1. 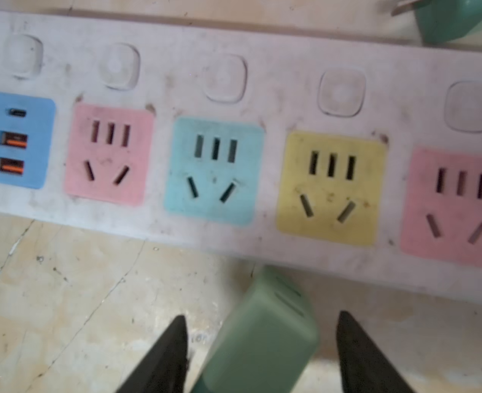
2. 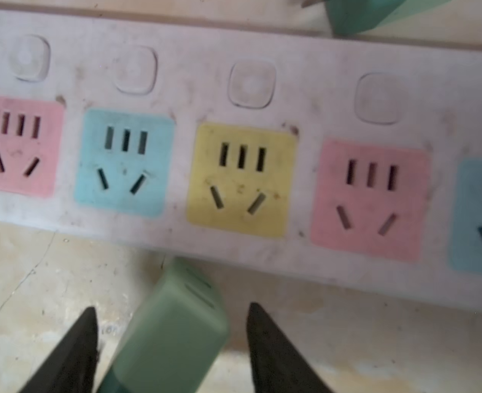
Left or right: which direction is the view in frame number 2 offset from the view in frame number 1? right
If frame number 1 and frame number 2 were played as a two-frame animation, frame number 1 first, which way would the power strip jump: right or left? left
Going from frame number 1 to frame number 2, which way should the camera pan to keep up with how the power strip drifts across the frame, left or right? left
